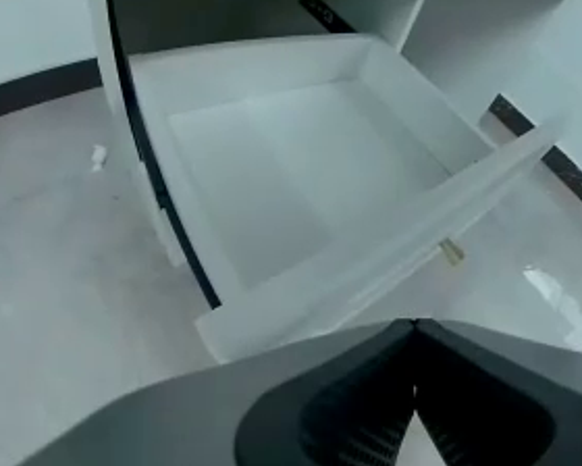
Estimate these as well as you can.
Q1. Kindly provide the distance between the surface at (x=495, y=134) and the surface at (x=414, y=63).
A1. 17.8 inches.

Q2. From the camera's point of view, how much farther is the surface at (x=425, y=460) than the surface at (x=235, y=48)?
A2. 7.9 inches.

Q3. The surface at (x=495, y=134) further away than the surface at (x=462, y=36)?
A3. Yes.

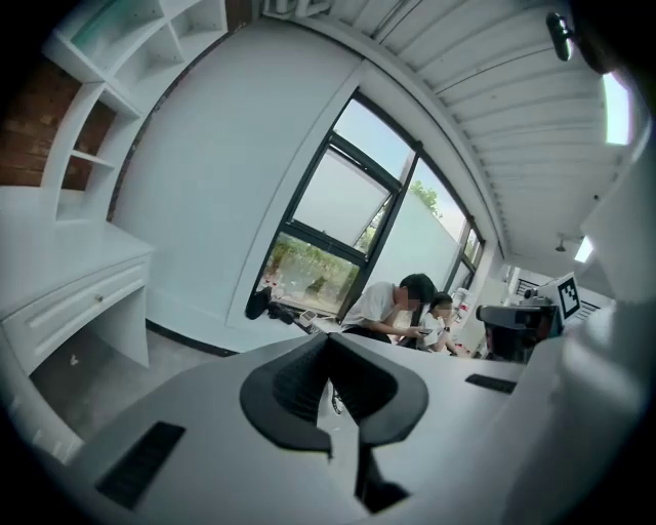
Q4. Kindly provide the distance between the surface at (x=293, y=167) and the surface at (x=331, y=225).
A4. 26.0 inches.

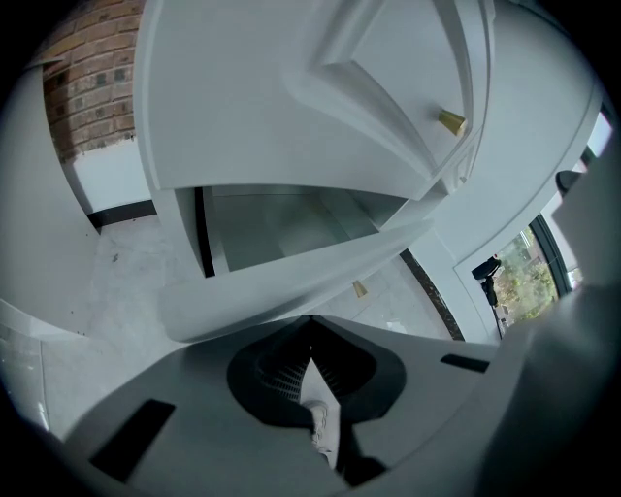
Q5. Kindly provide the distance between the surface at (x=362, y=221) and the surface at (x=293, y=149).
A5. 12.9 inches.

